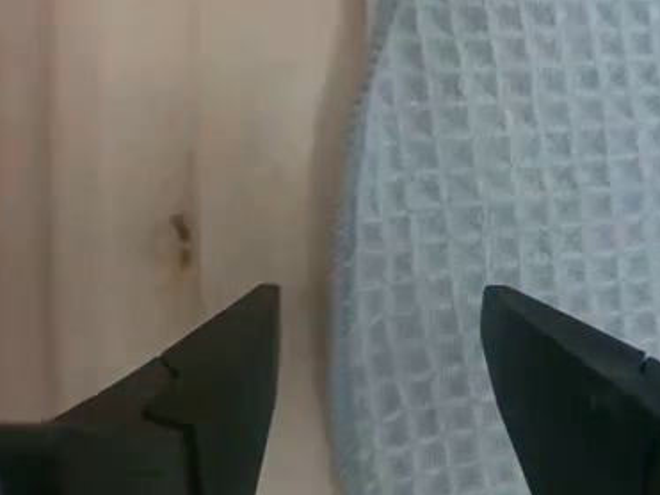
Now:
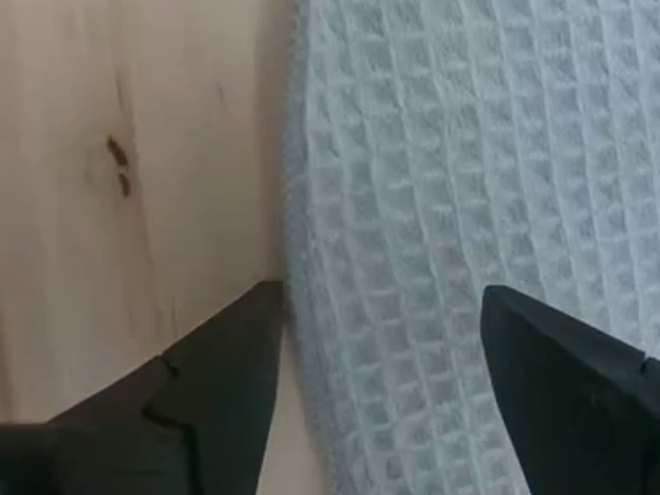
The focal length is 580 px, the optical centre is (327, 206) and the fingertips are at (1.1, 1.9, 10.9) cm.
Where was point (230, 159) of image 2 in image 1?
[280, 245]
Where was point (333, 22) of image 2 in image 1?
[388, 123]
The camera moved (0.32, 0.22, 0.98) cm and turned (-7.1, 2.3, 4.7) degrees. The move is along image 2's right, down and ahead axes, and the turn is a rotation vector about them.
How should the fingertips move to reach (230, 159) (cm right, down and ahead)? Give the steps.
Same point in image 1: (280, 245)
Lens distortion: small
Corrected for the turn = (280, 245) rotated by (7.1, -2.3, -4.7) degrees = (257, 178)
Disparity in x = 257 − 230 = 27 px
Pixels from centre = 257 − 327 = -70 px
Depth = (focal length × move right − pixels from centre × move ahead) ÷ disparity = (580 × 0.32 − (-70) × 0.98) ÷ 27 = (185.6 − (-68.6)) ÷ 27 = 254.2 ÷ 27 = 9.4 cm
Right of the camera = (x − centre x) × depth ÷ focal length = (230 − 327) × 9.4 ÷ 580 = -1.6 cm
Down from the camera = (y − centre y) × depth ÷ focal length = (159 − 206) × 9.4 ÷ 580 = -0.8 cm
Offset = (right, down, depth) − fingertips = (-1.6, -0.8, 9.4) − (1.1, 1.9, 10.9) = (-2.7, -2.7, -1.5) cm
Between the fingers? no
